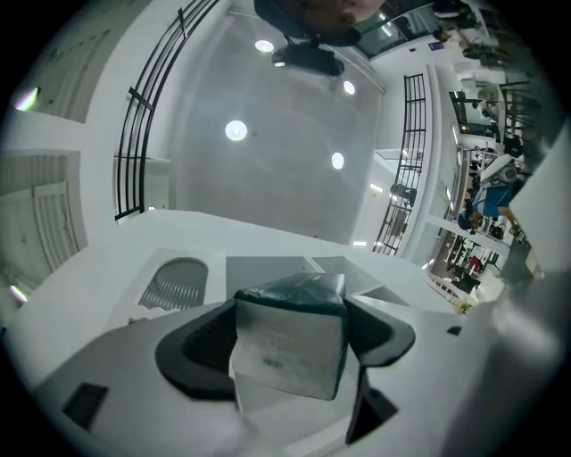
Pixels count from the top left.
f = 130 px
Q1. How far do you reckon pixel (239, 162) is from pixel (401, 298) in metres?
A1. 3.68 m

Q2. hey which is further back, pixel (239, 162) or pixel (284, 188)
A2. pixel (284, 188)

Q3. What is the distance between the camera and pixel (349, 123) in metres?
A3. 3.27 m

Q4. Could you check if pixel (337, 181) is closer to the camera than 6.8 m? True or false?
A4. true

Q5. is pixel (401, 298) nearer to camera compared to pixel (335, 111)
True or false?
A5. true

